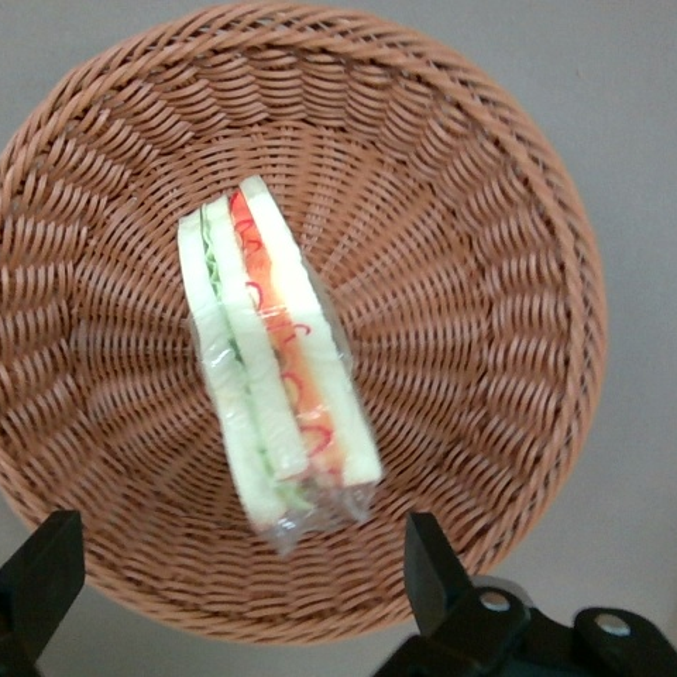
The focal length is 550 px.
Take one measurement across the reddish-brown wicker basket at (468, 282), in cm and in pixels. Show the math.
True span ≈ 28.7 cm
Opposite edges: (36, 110), (525, 532)
Span in the image = sqrt((525 - 36)^2 + (532 - 110)^2) = 646 px
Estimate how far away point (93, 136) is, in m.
0.239
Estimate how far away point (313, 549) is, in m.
0.301
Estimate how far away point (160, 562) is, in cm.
28.4
